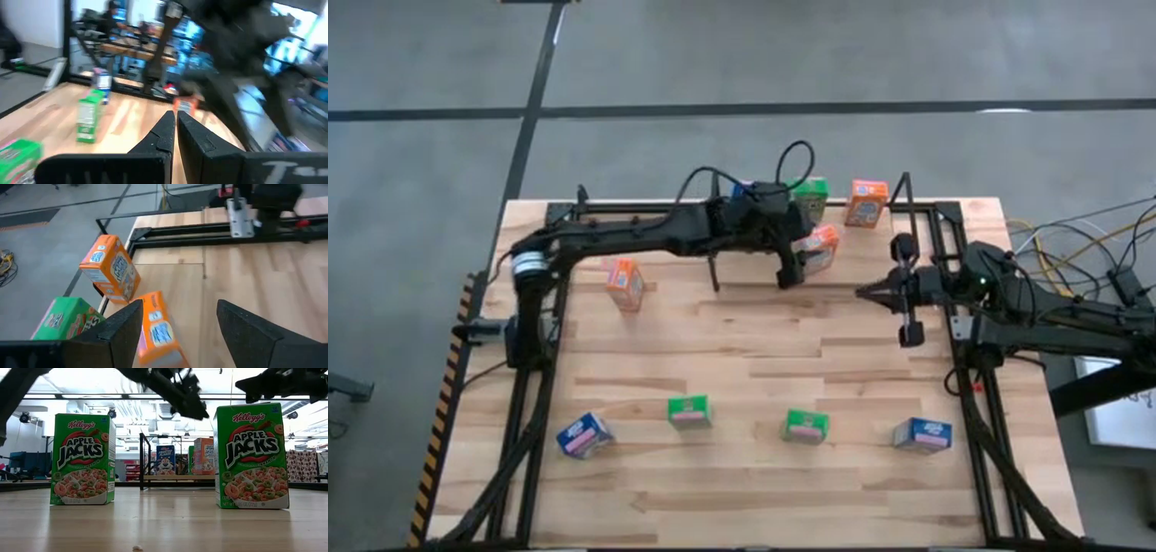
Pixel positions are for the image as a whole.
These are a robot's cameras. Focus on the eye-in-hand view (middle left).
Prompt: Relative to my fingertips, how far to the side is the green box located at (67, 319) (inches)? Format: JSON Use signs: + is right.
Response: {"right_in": -5.2}

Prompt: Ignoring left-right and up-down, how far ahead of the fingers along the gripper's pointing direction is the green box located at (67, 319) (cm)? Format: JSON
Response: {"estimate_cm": 7.7}

